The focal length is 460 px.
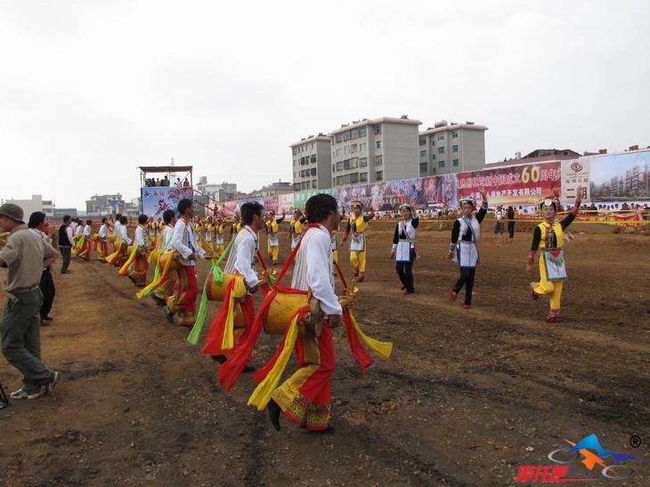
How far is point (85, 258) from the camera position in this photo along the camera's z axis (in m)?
22.2

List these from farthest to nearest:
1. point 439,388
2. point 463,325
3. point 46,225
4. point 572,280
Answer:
point 572,280
point 46,225
point 463,325
point 439,388

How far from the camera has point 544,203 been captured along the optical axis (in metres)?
7.27

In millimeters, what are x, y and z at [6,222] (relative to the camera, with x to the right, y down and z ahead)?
(-3247, -218, 4680)

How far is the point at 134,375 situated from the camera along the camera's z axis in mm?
5383

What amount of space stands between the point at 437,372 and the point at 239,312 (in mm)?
2309

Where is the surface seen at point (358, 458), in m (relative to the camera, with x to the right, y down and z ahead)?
(0.25, 1.59, 3.39)

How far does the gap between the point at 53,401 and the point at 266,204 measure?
48890mm

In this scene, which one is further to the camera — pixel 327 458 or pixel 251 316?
pixel 251 316

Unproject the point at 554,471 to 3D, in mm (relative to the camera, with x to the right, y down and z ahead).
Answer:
(1573, 1564, 3148)

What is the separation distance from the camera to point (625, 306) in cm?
779

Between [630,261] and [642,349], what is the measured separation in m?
10.2

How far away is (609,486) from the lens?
2.93 m

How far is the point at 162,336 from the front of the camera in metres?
7.14

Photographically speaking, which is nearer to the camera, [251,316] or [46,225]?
[251,316]

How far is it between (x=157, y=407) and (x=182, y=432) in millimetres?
677

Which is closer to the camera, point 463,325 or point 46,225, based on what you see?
point 463,325

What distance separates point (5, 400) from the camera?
4.49 metres

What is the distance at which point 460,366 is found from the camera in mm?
5230

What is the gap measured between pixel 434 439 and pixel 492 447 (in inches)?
17.0

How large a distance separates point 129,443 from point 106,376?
74.7 inches

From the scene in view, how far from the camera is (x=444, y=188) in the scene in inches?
1255

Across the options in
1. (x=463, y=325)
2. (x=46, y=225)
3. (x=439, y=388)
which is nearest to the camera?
(x=439, y=388)
